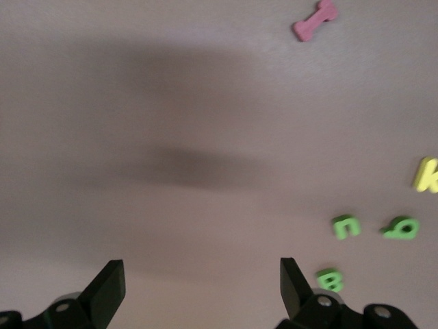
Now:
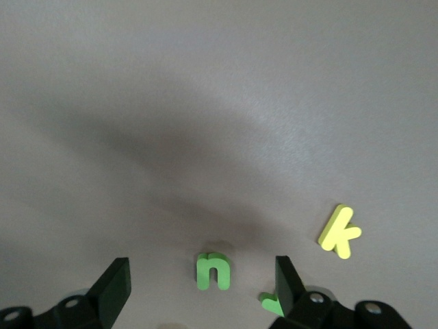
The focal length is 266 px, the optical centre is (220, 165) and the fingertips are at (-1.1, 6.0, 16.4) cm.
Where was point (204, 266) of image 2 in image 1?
[340, 225]
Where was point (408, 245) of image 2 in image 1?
out of view
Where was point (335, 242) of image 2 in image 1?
[427, 184]
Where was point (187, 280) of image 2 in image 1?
[329, 236]
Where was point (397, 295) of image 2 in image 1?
out of view
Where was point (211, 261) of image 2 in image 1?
[344, 221]
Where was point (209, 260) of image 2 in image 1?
[343, 221]
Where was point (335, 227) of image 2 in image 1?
[424, 174]
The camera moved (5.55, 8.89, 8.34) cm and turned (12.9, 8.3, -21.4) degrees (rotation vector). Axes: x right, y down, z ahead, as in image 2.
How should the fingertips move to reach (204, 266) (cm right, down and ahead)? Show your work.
Same point in image 1: (340, 225)
Lens distortion: small
Without the rotation = (340, 225) rotated by (-12.9, -8.3, 21.4) degrees = (264, 323)
Disparity in x = 264 - 204 = 60 px
Pixels from centre = 264 - 220 = 44 px
Depth = (focal length · move right - pixels from centre · move ahead) / disparity = (266 · 5.55 - 44 · 8.34) / 60 = (1476.3 - 366.96) / 60 = 1109.34 / 60 = 18.5 cm
Right of the camera = (x - centre x) · depth / focal length = (204 - 220) · 18.5 / 266 = -1.1 cm
Down from the camera = (y - centre y) · depth / focal length = (266 - 165) · 18.5 / 266 = 7.0 cm
From the fingertips = (right, down, depth) - fingertips = (-1.1, 7.0, 18.5) - (-1.1, 6.0, 16.4) = (0.0, 1.0, 2.1) cm
If I closed now, would that point be between the fingertips? no
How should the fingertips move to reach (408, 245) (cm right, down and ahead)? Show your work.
Same point in image 1: out of view, so can't triangulate
Depth by eye ≈ 18.7 cm
Right of the camera ≈ 13.4 cm
Down from the camera ≈ 5.7 cm
From the fingertips = (right, down, depth) - fingertips = (13.4, 5.7, 18.7) - (-1.1, 6.0, 16.4) = (14.5, -0.3, 2.3) cm
If I closed now, would that point be between the fingertips? no
